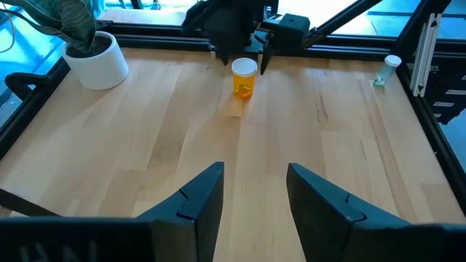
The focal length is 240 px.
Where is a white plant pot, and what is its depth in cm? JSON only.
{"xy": [96, 61], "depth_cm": 43.7}
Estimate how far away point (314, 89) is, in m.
0.483
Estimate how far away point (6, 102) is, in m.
0.457
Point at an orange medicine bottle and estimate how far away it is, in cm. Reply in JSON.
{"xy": [244, 77], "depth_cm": 42.1}
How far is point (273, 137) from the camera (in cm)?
41.2
